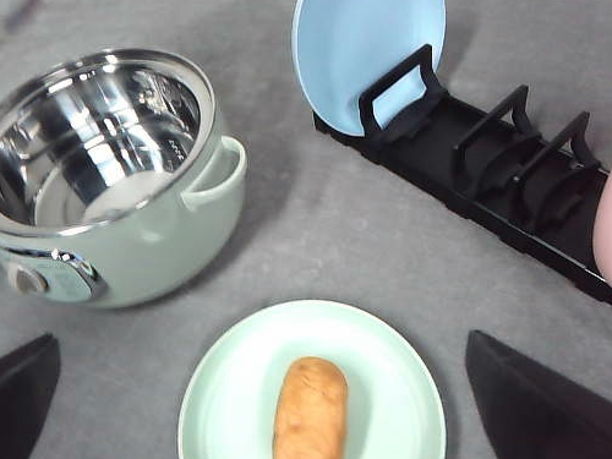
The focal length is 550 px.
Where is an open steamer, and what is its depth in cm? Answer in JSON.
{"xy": [160, 246], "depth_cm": 46.6}
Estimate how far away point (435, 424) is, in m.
0.405
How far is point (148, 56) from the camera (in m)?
0.542
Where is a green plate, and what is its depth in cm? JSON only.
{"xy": [229, 441], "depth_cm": 43.8}
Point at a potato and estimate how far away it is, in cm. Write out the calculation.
Location: (310, 421)
Edges: (275, 419), (346, 422)
Span in pixels = √((346 - 275)² + (422 - 419)²) = 71 px
Real span ≈ 5.0 cm
Distance from the camera = focal length · real span / span in pixels = 550 · 5.0 / 71 = 38.7 cm
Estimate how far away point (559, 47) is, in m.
0.651
